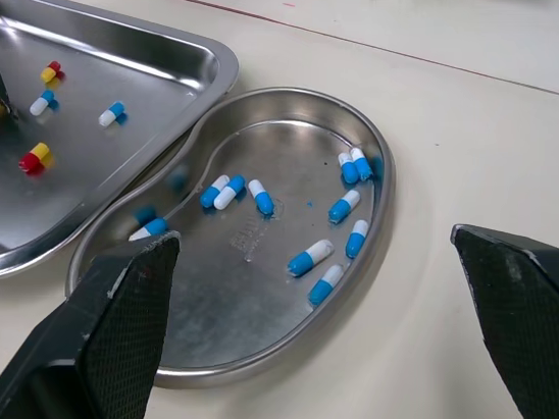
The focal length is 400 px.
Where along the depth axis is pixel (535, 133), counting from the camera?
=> Maybe 9.2 inches.
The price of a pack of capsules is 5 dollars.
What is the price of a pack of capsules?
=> A pack of capsules costs 5 dollars.
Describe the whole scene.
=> A curved metal dish holding blue and white capsules sits on a pale surface, beside a rectangular metal tray with a few more capsules, some of them red and yellow. Dark gripper fingers come into view at the lower left and on the right.
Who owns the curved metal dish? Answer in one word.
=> Unknown
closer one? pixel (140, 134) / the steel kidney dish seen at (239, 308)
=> The steel kidney dish seen at (239, 308) is nearer.
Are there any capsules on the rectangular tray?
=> Yes, there are some capsules on the rectangular tray.
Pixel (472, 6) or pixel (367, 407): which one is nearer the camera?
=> Pixel (367, 407) is closer.
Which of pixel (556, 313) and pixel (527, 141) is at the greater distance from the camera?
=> Pixel (527, 141) is the more distant one.
